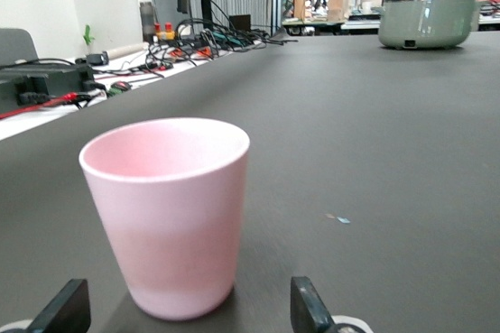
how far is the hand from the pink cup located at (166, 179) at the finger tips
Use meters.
0.073
